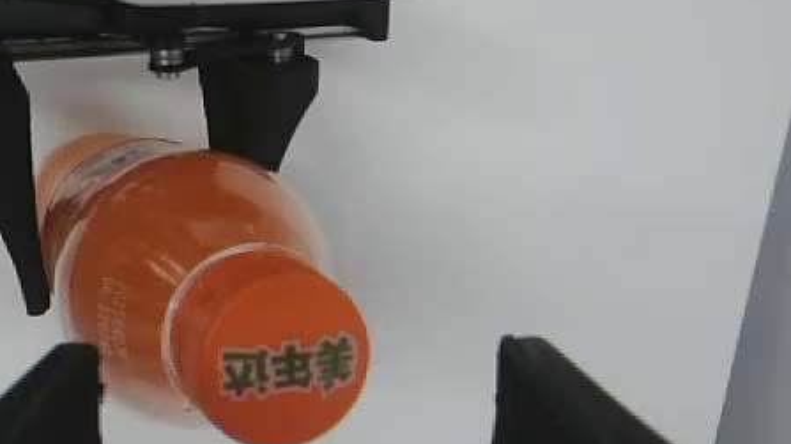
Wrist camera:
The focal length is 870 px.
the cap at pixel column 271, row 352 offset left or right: 0.2 inches left
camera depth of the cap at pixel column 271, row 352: 5.3 inches
